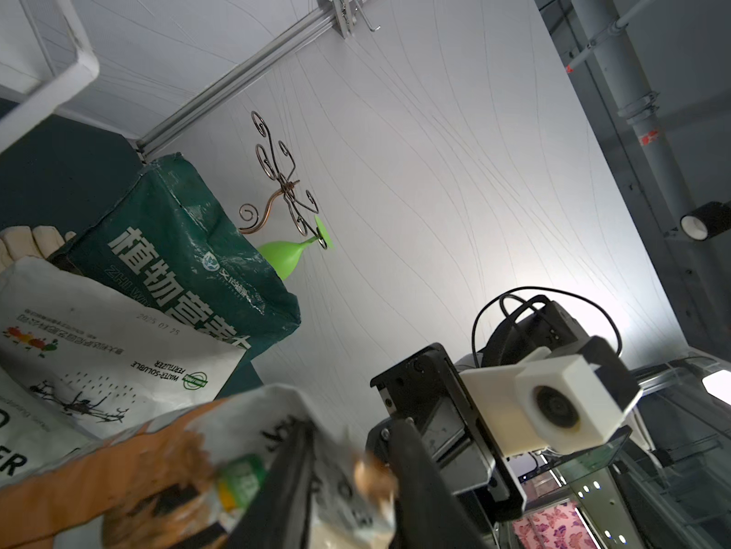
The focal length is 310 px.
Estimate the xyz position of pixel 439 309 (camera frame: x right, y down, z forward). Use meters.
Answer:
(0.181, 0.080, 0.767)

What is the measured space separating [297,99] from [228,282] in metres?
0.586

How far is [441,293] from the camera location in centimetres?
76.1

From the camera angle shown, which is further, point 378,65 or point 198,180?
point 378,65

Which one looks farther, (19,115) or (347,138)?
(347,138)

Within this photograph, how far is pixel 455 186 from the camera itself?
72.6 cm

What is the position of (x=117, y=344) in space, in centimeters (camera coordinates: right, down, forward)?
(-18.9, 4.9, 22.7)

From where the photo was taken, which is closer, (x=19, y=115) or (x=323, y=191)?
(x=19, y=115)

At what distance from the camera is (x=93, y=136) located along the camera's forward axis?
1.986 ft

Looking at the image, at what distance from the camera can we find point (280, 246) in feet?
1.923

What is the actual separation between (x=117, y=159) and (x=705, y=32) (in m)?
2.530

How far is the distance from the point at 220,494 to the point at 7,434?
0.245 m

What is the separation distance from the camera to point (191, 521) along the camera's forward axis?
3.23 inches

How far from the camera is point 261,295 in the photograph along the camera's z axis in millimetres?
343

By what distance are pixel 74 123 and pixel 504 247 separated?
37.00 inches

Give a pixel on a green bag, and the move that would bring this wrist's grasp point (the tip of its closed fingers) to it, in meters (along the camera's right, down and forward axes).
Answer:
(185, 256), offset (-0.163, -0.064, 0.181)

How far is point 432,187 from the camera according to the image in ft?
2.398

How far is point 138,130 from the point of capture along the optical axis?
0.706 m
